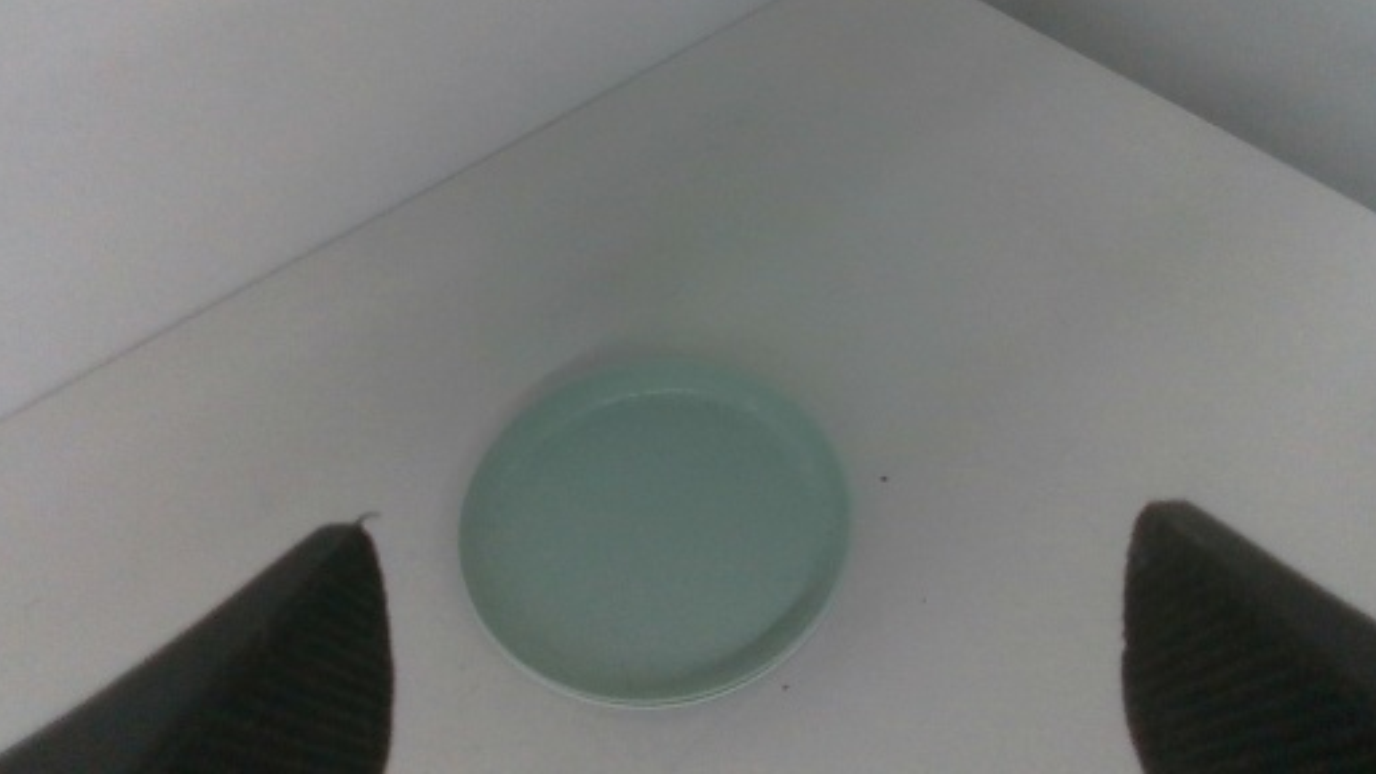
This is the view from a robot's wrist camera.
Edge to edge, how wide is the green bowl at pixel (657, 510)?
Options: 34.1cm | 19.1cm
19.1cm
